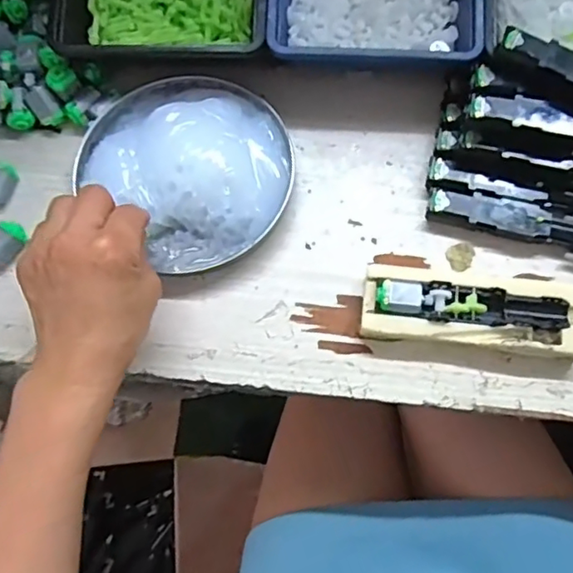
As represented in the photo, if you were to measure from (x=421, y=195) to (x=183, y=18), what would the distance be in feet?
0.730

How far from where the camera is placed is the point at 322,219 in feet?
1.336

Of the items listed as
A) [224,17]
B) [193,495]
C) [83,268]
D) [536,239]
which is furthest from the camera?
[193,495]

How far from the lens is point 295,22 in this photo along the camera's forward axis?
0.403 m

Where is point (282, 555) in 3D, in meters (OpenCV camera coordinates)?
(-0.002, 0.203, 0.466)

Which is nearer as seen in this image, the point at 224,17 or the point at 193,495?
the point at 224,17

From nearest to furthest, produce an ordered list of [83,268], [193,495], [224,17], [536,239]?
[83,268]
[536,239]
[224,17]
[193,495]

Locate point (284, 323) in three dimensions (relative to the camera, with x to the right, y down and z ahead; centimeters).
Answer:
(-0.1, 2.4, 39.2)

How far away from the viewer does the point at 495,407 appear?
36.7 cm

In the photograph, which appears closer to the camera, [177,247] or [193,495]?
[177,247]

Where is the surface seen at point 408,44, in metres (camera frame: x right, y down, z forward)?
(0.084, -0.166, 0.388)

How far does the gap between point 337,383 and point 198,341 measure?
94 mm

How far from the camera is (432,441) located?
0.486 metres

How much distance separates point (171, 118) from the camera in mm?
407

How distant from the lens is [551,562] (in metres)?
0.428

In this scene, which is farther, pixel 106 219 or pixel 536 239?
pixel 536 239

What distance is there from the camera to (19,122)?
43.5cm

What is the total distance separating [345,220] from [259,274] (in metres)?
0.070

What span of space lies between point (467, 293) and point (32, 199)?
12.15 inches

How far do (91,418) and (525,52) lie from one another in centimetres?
32.6

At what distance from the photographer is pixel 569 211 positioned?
1.258 feet

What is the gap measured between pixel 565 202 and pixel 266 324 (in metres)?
0.219

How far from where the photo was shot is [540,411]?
363 millimetres
